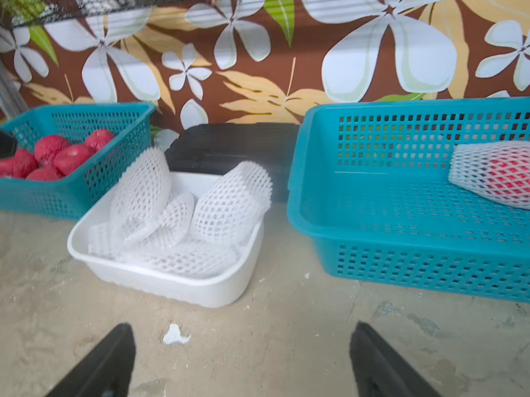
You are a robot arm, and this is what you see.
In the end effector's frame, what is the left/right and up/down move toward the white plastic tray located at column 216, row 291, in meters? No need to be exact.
Left by 0.03m, then down by 0.14m
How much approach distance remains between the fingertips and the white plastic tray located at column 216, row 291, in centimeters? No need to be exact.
About 15cm
